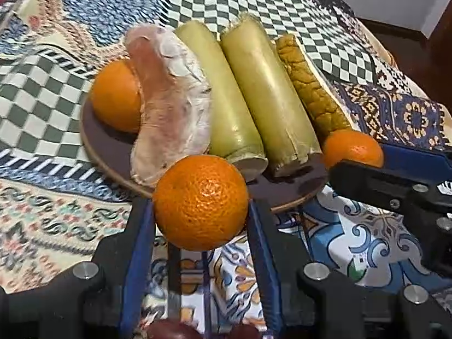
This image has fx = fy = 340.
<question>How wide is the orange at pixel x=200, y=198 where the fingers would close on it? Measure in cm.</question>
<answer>3.3 cm</answer>
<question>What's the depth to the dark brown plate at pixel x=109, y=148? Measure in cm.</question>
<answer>20.9 cm</answer>
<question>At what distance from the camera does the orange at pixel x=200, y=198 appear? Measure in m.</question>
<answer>0.110 m</answer>
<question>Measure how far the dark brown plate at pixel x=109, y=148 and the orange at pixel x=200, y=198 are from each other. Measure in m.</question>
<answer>0.116 m</answer>
